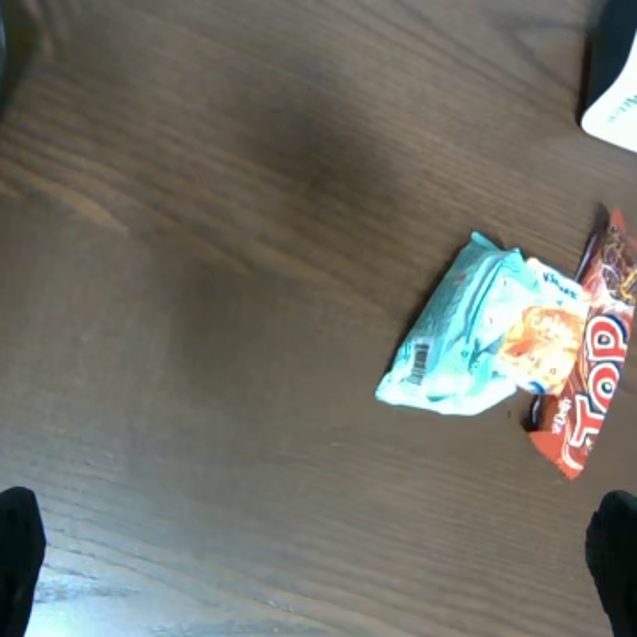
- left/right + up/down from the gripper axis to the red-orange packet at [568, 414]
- Right by 15.7 cm, then down by 13.5 cm
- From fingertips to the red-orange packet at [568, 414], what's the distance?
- Roughly 30.2 cm
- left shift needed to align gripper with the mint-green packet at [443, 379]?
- No
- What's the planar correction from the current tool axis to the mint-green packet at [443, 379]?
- Right by 7.2 cm, then down by 9.8 cm
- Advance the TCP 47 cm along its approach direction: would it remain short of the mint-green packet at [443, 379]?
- No
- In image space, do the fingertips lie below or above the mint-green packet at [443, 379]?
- Below
